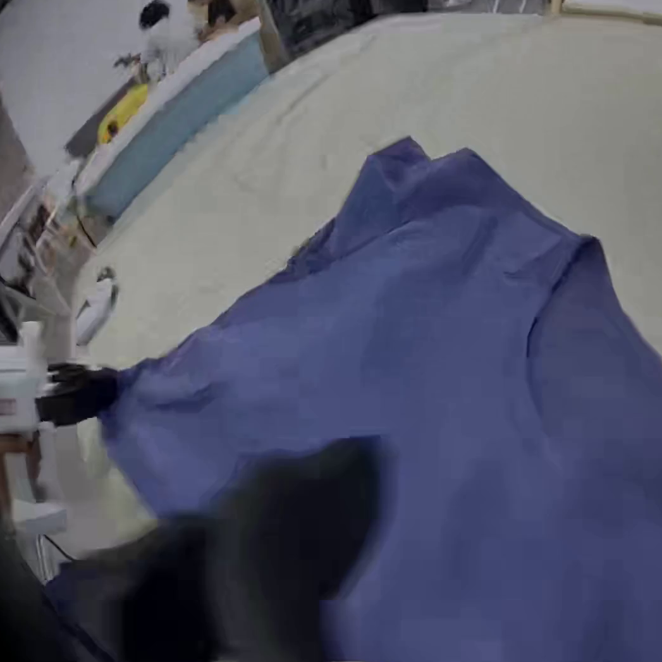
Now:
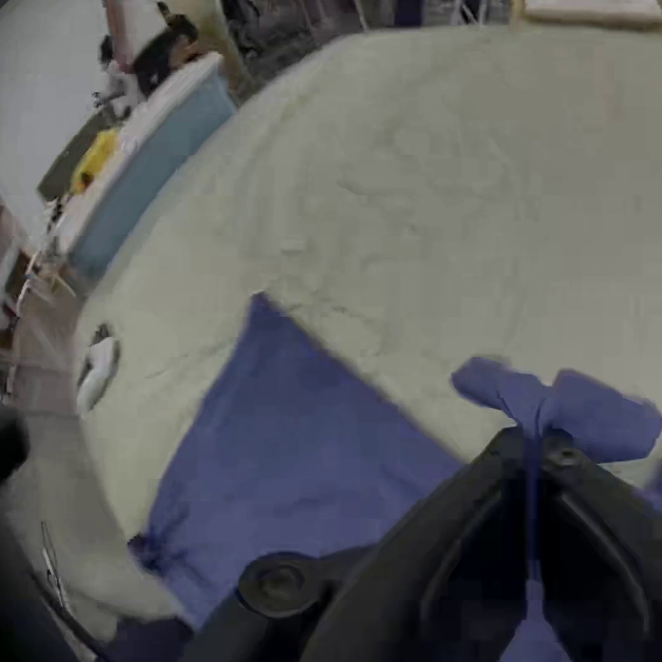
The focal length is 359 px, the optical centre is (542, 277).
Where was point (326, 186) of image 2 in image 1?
[350, 147]
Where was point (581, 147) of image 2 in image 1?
[612, 124]
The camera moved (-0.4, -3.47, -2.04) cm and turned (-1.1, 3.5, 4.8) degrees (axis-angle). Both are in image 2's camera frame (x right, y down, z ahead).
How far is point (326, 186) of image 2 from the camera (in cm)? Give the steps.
Same point in image 1: (350, 147)
Lens distortion: too large to triangulate
Estimated depth ≈ 40.2 cm
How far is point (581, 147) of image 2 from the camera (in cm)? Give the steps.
Same point in image 1: (612, 124)
Lens distortion: too large to triangulate
Estimated depth ≈ 40.8 cm
